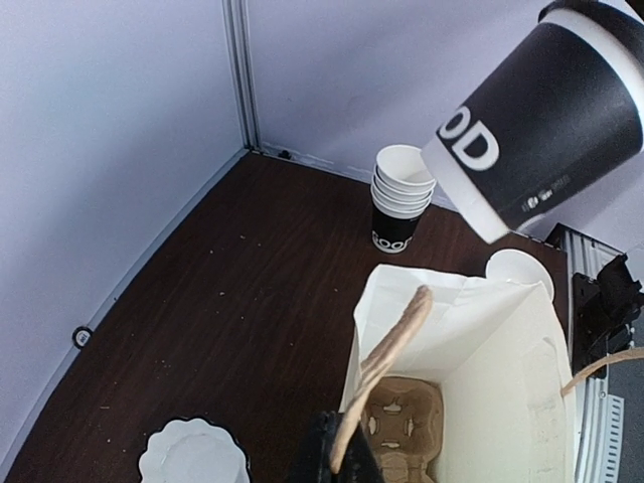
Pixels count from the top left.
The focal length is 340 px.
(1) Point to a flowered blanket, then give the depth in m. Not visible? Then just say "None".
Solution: None
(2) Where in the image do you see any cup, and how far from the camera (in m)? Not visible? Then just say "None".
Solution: <543, 112>, 0.111 metres
